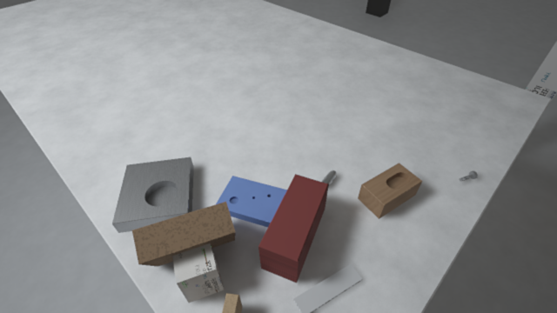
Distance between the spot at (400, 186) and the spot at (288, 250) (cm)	20.0
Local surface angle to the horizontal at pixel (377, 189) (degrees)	0
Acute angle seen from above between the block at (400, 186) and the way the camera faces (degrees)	58
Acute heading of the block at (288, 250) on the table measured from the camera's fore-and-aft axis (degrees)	24
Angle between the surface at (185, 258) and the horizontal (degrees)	0
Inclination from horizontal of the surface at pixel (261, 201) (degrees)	0
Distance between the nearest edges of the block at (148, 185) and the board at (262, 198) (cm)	3.3
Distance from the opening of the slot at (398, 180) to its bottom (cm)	1.0
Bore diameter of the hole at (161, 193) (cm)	4.5
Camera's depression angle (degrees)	45
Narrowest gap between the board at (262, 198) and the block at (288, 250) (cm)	0.8
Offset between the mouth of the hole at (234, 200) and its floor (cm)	0.5
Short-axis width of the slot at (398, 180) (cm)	2.1
